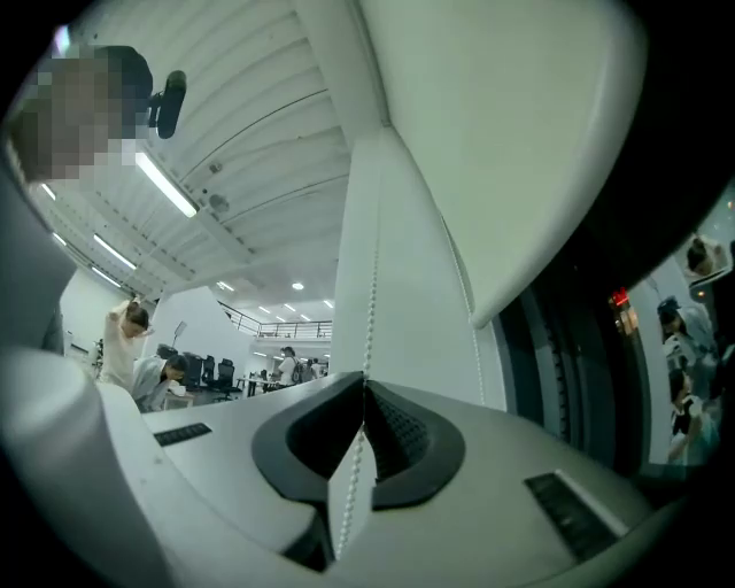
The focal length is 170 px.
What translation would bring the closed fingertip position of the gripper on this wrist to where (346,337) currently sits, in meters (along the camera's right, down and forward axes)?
(-0.020, 0.016, 0.157)

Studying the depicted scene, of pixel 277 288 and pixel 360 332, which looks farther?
pixel 277 288

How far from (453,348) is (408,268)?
14.8 cm

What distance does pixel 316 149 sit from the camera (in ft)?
3.605

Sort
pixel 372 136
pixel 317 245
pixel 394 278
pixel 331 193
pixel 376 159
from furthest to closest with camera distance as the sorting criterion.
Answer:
pixel 317 245
pixel 331 193
pixel 372 136
pixel 376 159
pixel 394 278

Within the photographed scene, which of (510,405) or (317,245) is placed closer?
(510,405)

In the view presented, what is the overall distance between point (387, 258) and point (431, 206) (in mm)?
174

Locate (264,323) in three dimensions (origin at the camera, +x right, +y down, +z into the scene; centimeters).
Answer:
(-249.9, 77.8, 400.8)

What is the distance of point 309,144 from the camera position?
3.452 feet

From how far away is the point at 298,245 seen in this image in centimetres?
204.3

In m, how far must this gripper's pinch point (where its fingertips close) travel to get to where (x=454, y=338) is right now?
0.176

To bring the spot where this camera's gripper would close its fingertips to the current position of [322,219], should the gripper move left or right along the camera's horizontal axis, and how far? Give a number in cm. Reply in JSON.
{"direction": "left", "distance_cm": 43.4}

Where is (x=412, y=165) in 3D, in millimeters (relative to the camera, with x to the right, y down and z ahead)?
(150, -386, 449)

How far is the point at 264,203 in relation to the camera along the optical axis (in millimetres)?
1511

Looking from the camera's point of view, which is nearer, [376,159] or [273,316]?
[376,159]

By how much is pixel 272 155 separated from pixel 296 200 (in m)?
0.478

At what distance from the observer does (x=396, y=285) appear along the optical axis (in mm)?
282

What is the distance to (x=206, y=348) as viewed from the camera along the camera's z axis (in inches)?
130.08

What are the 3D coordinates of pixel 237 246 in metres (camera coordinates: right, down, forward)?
(-1.677, -0.615, 1.965)

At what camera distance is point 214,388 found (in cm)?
303.4

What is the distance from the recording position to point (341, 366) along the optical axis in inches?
9.52

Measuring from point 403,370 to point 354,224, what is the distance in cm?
31.6

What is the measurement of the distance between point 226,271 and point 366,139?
8.338 feet

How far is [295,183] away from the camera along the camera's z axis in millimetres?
1347

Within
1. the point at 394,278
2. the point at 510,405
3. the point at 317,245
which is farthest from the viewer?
the point at 317,245

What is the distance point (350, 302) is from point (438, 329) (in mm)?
144

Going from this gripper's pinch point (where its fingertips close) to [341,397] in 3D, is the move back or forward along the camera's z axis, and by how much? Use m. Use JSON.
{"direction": "back", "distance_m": 0.027}
